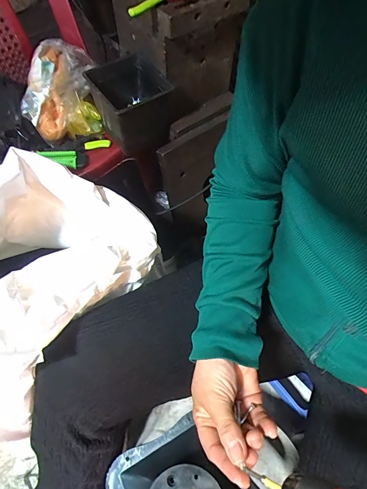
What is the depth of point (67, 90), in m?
0.578
